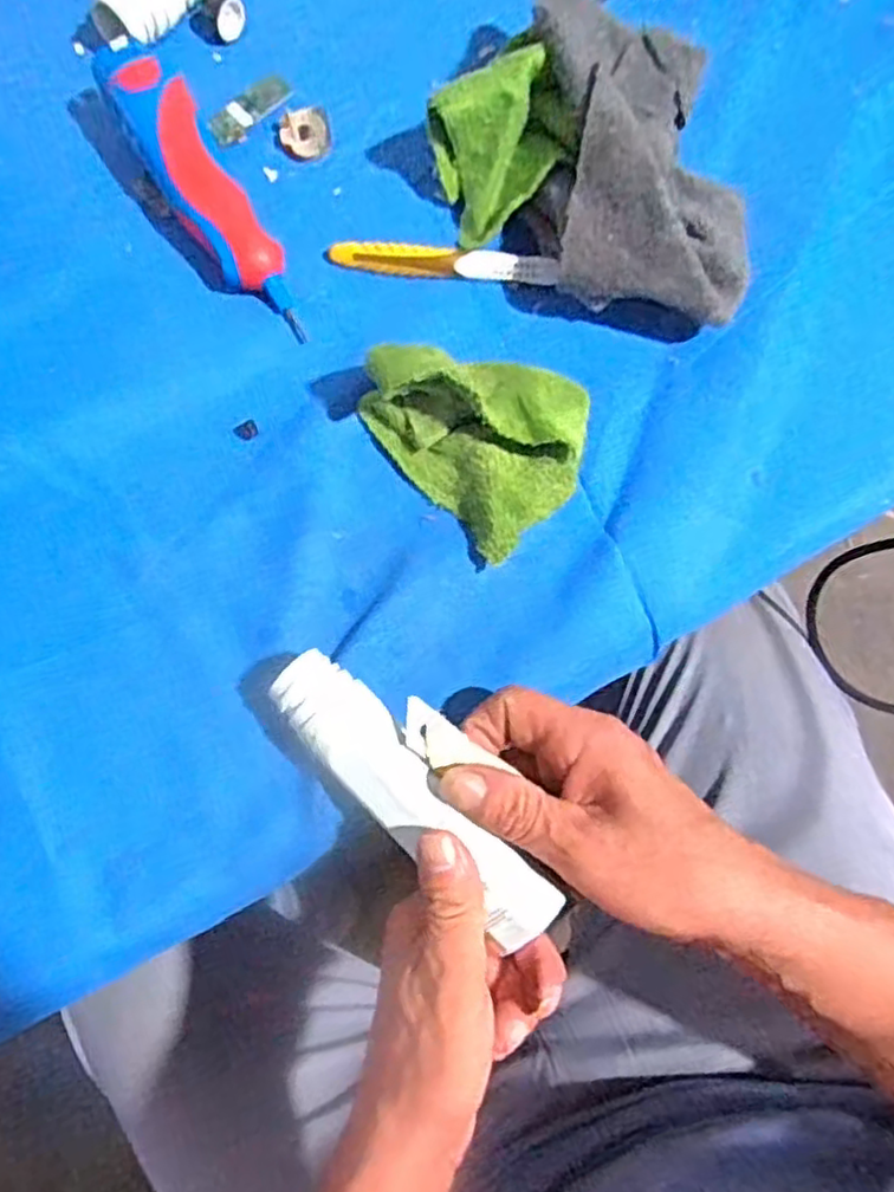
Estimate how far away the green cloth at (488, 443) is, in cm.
34.7
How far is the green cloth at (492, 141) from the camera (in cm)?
36.9
